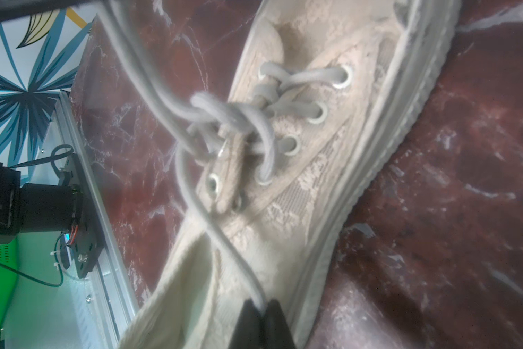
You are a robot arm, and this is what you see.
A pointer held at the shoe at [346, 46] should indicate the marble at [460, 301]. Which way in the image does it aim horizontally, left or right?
Right
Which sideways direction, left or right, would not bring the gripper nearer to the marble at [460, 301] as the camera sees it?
Left
